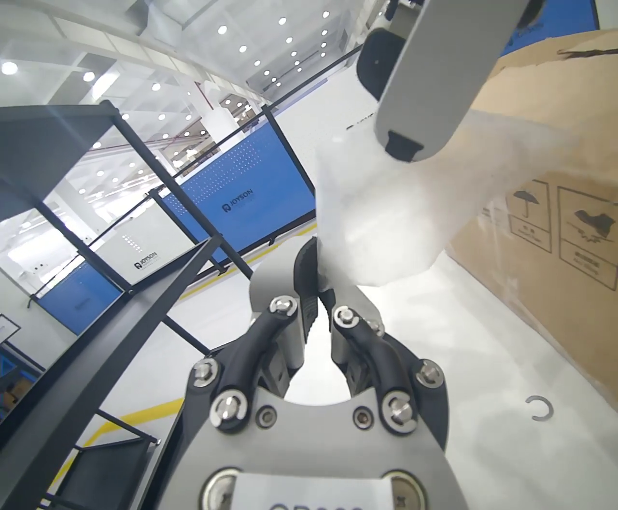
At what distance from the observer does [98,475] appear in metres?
1.007

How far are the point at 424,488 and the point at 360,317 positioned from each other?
0.050m

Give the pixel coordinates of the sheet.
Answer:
[386,218]

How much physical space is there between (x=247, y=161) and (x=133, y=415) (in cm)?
217.3

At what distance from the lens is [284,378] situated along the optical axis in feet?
0.294

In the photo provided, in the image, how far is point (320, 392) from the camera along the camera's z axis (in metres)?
0.257

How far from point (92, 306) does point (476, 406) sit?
4058 millimetres

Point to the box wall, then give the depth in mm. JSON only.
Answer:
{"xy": [555, 192], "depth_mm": 105}

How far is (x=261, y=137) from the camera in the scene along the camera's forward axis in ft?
6.993

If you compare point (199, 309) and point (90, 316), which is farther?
point (90, 316)

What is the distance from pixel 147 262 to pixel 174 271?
2.659 m

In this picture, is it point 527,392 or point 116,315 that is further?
point 116,315

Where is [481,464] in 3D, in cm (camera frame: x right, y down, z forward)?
(11.6, 14.8, 14.8)

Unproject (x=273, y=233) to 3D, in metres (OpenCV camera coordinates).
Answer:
(-0.469, -0.247, 2.604)

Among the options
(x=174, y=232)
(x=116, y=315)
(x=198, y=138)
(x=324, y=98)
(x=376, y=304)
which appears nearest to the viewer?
(x=376, y=304)

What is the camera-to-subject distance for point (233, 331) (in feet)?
5.179

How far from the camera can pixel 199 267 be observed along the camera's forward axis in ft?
1.545

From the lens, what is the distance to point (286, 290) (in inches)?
3.61

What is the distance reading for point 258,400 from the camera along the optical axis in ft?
0.205
